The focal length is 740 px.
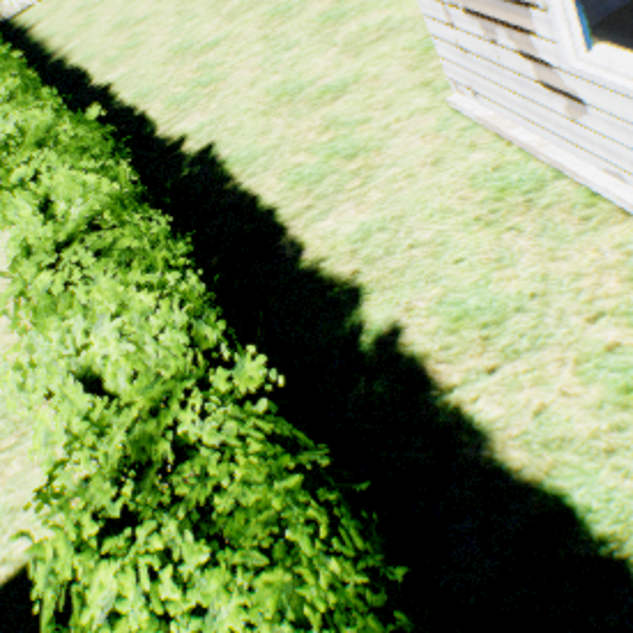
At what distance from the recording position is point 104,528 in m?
3.27

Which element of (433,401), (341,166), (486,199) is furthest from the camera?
(341,166)

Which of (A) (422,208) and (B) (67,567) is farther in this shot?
(A) (422,208)

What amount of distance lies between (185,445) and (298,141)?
5209mm

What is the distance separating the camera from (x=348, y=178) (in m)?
7.28

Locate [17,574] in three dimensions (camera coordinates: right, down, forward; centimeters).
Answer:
(-222, 185, 549)

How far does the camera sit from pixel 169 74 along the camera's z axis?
11.6 metres

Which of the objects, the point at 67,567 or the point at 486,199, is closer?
the point at 67,567

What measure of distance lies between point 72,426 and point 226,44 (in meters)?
9.14

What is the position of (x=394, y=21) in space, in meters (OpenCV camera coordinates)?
(1.00, -3.86, 9.34)

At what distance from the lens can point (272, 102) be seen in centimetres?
918

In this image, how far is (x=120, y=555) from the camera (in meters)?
3.07

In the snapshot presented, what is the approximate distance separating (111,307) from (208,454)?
1243 millimetres

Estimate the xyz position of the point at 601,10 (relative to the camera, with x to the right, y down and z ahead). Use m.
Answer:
(2.70, -2.97, 7.14)

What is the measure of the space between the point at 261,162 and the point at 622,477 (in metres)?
5.17

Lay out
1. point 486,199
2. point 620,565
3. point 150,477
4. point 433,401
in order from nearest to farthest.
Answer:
point 150,477
point 620,565
point 433,401
point 486,199

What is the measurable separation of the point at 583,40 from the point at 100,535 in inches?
169

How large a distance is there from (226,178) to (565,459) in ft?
16.6

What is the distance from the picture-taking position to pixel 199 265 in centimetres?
554

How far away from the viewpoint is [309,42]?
32.9 feet

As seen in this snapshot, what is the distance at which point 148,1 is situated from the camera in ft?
51.2

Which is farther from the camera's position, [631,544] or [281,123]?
[281,123]

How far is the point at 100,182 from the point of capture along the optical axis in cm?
546
